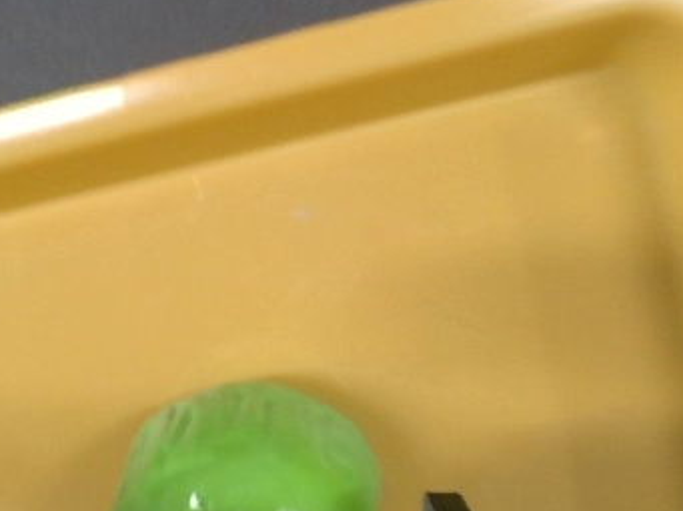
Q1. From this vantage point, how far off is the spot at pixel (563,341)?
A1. 0.228 m.

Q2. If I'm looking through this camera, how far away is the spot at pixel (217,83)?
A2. 0.190 m.

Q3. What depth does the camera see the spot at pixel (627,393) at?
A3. 0.230 m.

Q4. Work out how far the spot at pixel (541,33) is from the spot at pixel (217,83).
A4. 0.082 m.

